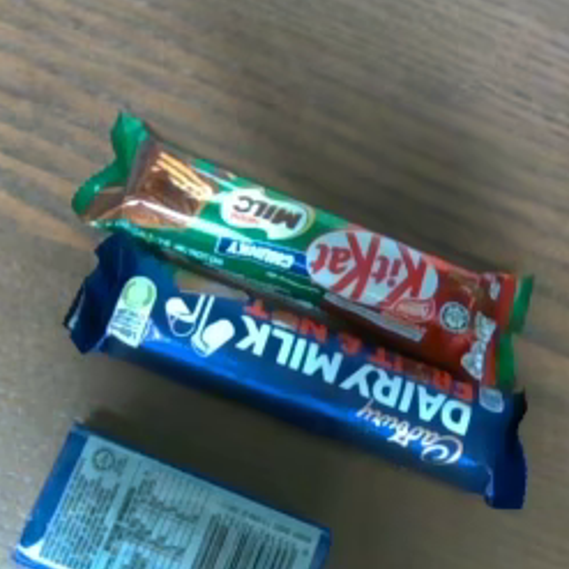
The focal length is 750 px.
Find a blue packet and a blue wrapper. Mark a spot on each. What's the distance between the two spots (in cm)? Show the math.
Blue packet: at (141, 533), depth ≈ 19.5 cm
Blue wrapper: at (266, 355), depth ≈ 21.5 cm
Difference in the image plane ≈ 5.7 cm
Depth difference = 21.5 − 19.5 = 2.0 cm
Distance = √(difference in the image plane² + depth difference²) = √(5.7² + 2.0²) = 6.0 cm
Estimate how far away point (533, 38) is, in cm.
27.3
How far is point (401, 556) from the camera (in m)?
0.228
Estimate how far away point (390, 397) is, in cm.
21.8
